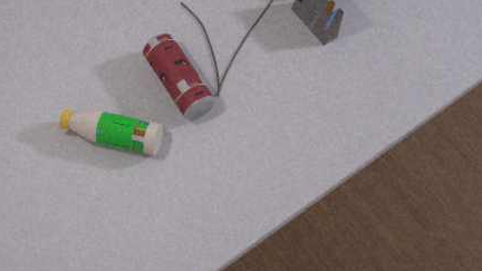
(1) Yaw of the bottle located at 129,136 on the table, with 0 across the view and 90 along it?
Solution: 13°
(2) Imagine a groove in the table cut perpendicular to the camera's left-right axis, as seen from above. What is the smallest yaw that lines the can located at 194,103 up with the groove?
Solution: 31°
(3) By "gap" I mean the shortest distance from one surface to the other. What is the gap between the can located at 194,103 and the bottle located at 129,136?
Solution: 1.3in
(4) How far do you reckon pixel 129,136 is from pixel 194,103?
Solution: 4.1in
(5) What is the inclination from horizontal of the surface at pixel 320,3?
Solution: 69°
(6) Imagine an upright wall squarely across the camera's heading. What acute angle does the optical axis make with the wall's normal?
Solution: 68°
